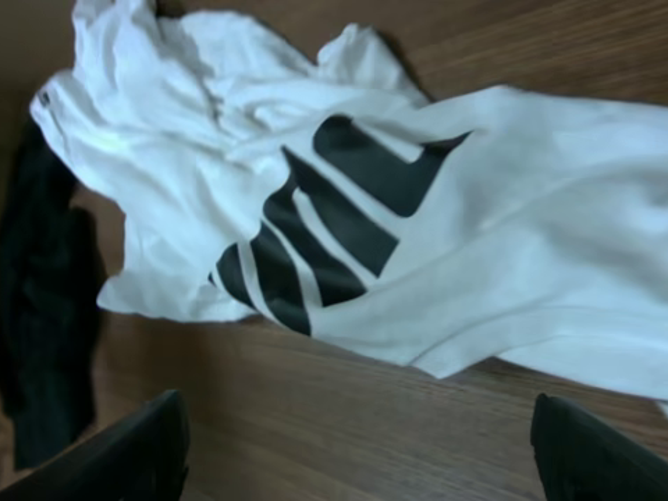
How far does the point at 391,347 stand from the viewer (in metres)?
0.182

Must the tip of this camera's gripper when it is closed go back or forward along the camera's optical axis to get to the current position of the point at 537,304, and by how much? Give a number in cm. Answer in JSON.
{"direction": "forward", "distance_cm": 5.0}

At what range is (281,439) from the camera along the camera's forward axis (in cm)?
27.4

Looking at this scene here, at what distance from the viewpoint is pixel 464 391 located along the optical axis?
7.80 inches

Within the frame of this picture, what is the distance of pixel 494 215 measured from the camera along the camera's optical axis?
0.166 m

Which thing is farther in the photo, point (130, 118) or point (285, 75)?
point (130, 118)

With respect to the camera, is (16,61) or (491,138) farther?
(16,61)

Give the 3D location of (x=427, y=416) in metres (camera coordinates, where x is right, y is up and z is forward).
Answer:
(0.044, -0.078, 0.209)

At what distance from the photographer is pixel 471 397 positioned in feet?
0.642

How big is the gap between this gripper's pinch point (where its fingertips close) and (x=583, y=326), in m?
0.085

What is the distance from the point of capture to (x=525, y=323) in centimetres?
15.0

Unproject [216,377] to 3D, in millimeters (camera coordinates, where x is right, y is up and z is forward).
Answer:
(-83, -91, 328)

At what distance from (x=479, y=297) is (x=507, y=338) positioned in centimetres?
1.7

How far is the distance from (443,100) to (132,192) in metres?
0.294

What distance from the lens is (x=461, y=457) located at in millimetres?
195

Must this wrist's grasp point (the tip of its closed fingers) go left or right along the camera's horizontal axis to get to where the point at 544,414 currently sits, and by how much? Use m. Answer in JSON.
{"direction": "right", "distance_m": 0.035}

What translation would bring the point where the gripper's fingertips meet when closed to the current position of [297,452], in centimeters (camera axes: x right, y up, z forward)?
(-2.8, -8.3, 17.0)

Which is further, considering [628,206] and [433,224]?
[433,224]

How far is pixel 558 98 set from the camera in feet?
0.558

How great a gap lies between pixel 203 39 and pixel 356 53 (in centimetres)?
19.7

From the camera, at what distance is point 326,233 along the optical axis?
0.699ft

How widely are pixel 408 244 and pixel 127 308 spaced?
0.304 metres

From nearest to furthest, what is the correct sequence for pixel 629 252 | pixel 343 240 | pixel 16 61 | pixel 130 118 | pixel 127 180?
pixel 629 252
pixel 343 240
pixel 127 180
pixel 130 118
pixel 16 61

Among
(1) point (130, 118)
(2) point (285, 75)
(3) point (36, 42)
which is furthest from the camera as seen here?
(3) point (36, 42)

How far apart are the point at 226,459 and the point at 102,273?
0.896 feet

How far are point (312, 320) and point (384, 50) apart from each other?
150 mm

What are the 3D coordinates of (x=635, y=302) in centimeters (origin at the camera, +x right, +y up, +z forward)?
(8.8, -1.5, 12.4)
